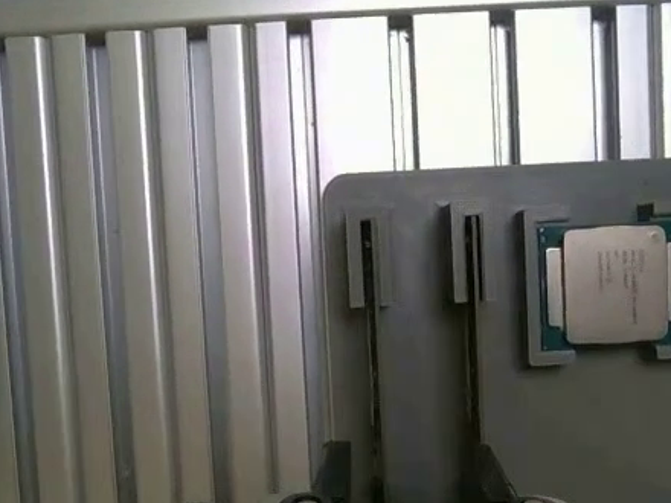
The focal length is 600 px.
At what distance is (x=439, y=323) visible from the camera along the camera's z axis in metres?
0.228

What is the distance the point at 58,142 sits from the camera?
0.811 feet

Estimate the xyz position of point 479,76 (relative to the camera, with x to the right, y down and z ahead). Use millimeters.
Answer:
(57, -68, 239)

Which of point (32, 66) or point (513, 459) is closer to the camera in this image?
point (513, 459)

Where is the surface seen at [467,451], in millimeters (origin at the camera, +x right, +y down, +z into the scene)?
(51, 78, 226)

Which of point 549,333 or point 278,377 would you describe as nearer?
point 549,333

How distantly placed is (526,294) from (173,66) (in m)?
0.164

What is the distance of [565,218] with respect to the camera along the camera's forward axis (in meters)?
0.217

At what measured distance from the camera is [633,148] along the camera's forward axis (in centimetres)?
23.5

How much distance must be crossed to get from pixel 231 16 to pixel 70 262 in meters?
0.118

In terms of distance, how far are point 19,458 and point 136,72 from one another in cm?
16.4

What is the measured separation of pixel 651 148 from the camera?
235 millimetres

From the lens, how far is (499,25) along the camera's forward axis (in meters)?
0.242

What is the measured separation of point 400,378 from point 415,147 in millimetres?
91

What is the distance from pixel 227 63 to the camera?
24.4cm

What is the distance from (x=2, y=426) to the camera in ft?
0.798
